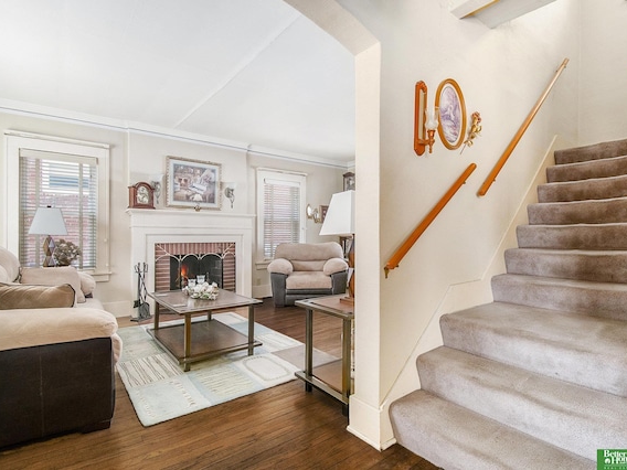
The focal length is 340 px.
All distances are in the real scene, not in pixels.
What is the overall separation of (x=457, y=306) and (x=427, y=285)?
0.35 metres

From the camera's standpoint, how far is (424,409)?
1764 mm

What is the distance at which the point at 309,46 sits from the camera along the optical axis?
285cm

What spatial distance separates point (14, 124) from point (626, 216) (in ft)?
20.2

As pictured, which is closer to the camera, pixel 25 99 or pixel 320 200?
pixel 25 99

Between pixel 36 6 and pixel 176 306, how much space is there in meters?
2.40

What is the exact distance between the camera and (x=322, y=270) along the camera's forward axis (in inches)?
221

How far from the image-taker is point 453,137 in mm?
2200

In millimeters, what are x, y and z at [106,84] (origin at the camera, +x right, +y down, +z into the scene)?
(-2124, -1550, 3603)

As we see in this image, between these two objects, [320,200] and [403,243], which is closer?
[403,243]

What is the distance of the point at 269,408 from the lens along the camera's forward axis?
223 cm

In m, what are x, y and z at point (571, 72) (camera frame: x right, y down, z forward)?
(2.90, -1.83, 3.77)

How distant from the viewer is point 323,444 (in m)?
1.85

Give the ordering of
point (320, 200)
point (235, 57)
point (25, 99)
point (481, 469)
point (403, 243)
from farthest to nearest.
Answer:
point (320, 200)
point (25, 99)
point (235, 57)
point (403, 243)
point (481, 469)

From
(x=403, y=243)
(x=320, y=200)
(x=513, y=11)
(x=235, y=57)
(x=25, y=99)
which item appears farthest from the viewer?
(x=320, y=200)

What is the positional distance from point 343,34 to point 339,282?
13.0 feet

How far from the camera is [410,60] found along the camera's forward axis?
193cm

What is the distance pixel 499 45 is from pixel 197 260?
4.66 m

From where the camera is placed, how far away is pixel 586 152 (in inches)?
127

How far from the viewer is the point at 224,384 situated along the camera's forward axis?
2574mm

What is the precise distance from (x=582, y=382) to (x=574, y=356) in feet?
0.38

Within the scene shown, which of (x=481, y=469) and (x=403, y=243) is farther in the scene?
(x=403, y=243)

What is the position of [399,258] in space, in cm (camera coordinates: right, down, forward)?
(45, 13, 180)
